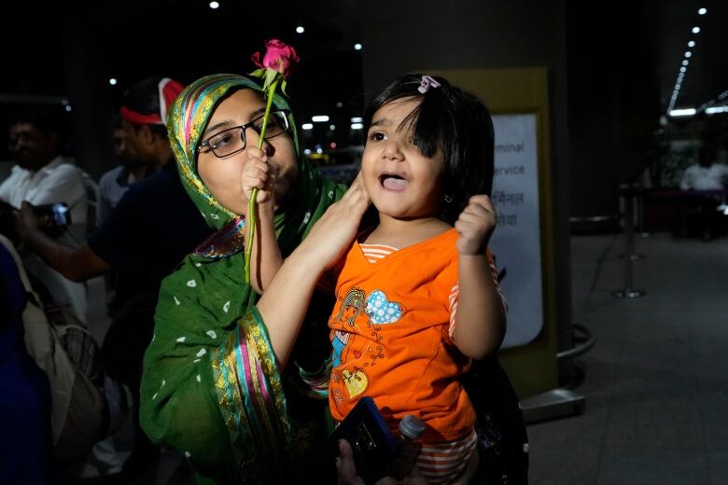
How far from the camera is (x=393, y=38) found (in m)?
3.79

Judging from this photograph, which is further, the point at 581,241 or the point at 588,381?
the point at 581,241

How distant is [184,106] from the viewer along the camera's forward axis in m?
1.39

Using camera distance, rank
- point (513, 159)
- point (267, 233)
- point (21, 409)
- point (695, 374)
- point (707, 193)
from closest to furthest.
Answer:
point (267, 233)
point (21, 409)
point (513, 159)
point (695, 374)
point (707, 193)

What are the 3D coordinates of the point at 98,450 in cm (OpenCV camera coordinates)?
(-157, 123, 397)

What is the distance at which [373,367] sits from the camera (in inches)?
47.5

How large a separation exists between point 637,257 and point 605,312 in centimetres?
323

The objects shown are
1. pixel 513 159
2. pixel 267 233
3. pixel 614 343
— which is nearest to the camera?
pixel 267 233

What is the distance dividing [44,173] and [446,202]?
3.55 meters

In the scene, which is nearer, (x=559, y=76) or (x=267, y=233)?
(x=267, y=233)

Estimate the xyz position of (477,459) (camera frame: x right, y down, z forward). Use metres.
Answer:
(0.22, 0.41, 1.28)

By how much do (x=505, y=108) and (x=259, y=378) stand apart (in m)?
2.90

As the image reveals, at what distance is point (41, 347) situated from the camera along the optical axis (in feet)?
8.16

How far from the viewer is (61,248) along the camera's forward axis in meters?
2.73

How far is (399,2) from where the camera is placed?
376 cm

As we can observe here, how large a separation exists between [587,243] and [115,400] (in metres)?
9.39

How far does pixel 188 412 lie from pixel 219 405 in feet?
0.18

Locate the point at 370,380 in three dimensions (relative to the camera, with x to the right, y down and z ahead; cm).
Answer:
(1, 25, 122)

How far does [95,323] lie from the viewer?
23.3ft

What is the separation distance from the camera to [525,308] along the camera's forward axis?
3.92 metres

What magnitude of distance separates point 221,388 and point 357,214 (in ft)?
1.28

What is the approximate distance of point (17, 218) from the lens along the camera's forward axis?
289cm
